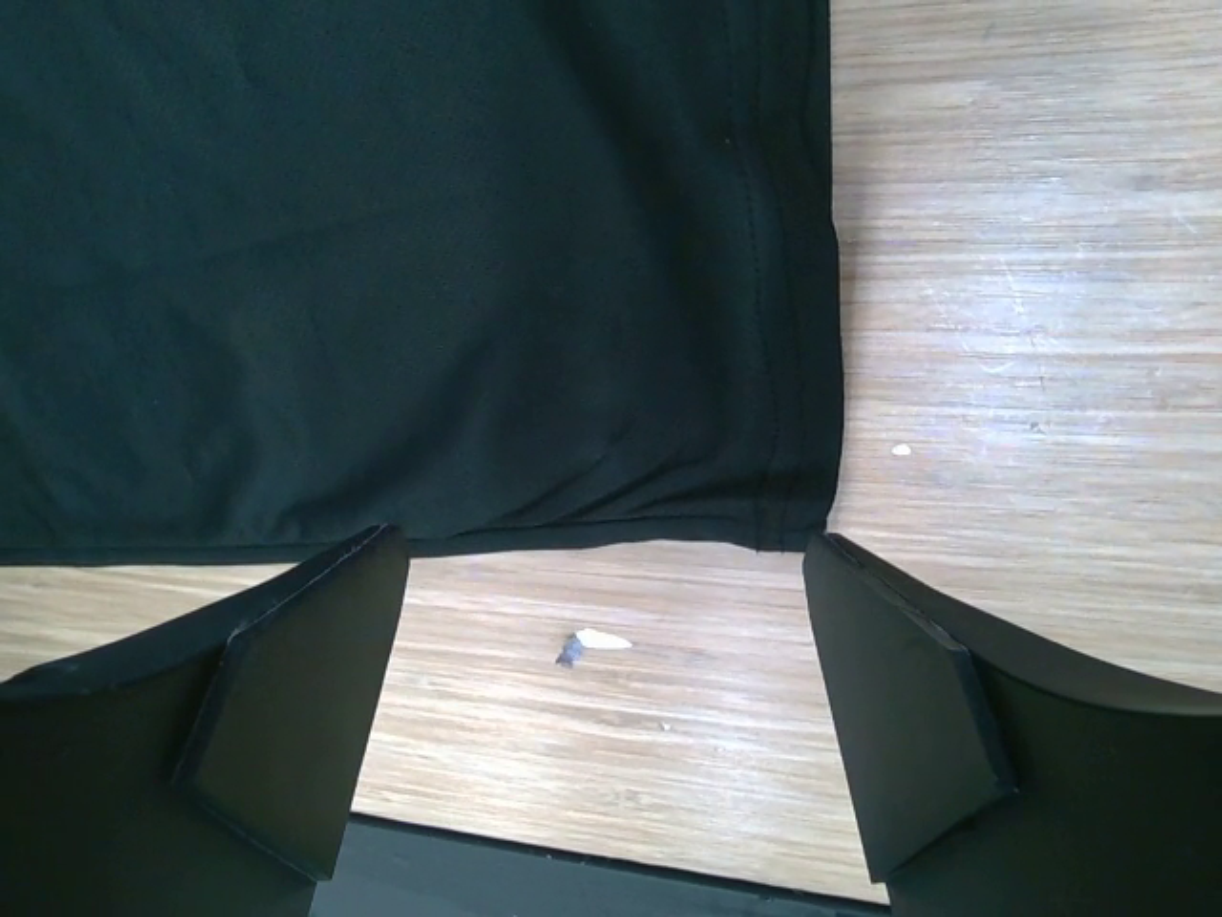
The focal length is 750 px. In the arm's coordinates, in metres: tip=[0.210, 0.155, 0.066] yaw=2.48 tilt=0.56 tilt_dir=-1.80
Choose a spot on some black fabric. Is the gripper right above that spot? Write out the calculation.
Black fabric: at (472, 276)
Spot straight below the gripper: (655, 454)
Offset right in the picture ≈ -0.049 m
Offset up in the picture ≈ 0.045 m
Picture right, in the arm's axes = (cos(yaw), sin(yaw)) = (cos(2.48), sin(2.48)) = (-0.789, 0.614)
Picture up, in the arm's axes = (-sin(yaw), cos(yaw)) = (-0.614, -0.789)
Move = offset right × picture right + offset up × picture up = -0.049 × (-0.789, 0.614) + 0.045 × (-0.614, -0.789) = (0.011, -0.066) m
New position = tip + move = (0.210, 0.155) + (0.011, -0.066) = (0.221, 0.089) m
Length of the move = √(0.011² + (-0.066)²) = 0.067 m
Lined up (within 0.02 m)? 0.067 ≥ 0.02, so no
